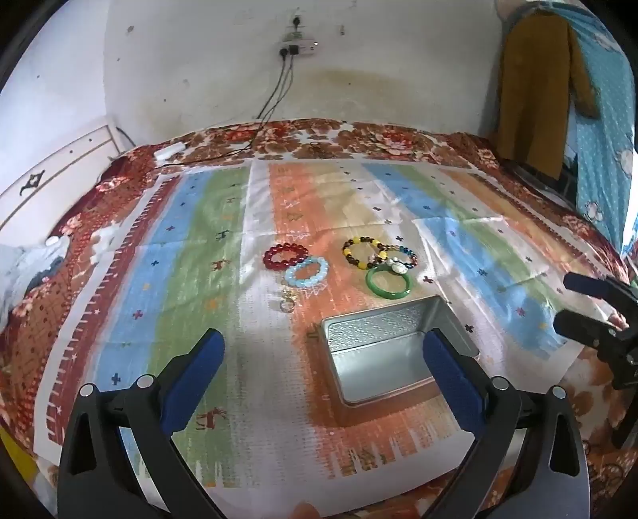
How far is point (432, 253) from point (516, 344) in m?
0.231

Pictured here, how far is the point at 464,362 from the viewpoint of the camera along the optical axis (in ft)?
0.254

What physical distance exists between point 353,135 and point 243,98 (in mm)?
528

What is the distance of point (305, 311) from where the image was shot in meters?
0.321

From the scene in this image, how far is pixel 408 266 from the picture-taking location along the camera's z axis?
0.398 metres

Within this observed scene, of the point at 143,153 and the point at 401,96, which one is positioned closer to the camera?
the point at 143,153

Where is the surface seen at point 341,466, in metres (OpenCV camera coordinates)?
(0.016, 0.186, 0.168)

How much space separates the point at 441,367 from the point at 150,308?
0.369 metres

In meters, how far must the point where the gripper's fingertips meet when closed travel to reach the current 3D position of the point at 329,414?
0.144

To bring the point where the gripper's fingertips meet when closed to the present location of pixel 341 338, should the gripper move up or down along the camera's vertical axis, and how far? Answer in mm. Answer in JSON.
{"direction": "down", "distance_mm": 46}

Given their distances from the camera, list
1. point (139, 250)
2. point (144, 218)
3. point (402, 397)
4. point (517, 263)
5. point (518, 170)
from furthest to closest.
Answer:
point (518, 170) > point (144, 218) > point (517, 263) > point (139, 250) > point (402, 397)

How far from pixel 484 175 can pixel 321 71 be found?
35.07 inches

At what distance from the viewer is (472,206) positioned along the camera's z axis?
2.056 ft

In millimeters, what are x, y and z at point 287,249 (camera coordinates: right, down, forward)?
(-61, -24, 418)

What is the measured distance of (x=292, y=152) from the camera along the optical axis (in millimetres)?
851

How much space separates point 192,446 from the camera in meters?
0.165

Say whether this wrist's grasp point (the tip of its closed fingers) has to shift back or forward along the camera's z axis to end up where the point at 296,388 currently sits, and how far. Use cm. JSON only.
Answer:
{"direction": "forward", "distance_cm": 10.4}

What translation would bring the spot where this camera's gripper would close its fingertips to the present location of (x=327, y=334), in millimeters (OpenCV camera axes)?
(5, 36, 110)

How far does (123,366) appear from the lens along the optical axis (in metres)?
0.213

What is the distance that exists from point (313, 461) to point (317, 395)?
0.244ft

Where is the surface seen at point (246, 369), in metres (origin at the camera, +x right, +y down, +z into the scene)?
(-0.085, 0.117, 0.244)

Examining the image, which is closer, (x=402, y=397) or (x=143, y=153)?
(x=402, y=397)

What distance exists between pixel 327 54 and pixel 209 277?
1070 millimetres

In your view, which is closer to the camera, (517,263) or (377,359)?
(377,359)

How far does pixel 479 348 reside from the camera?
26.2 centimetres

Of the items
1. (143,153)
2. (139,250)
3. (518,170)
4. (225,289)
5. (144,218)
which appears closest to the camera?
(225,289)

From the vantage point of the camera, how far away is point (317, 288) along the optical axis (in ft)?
1.167
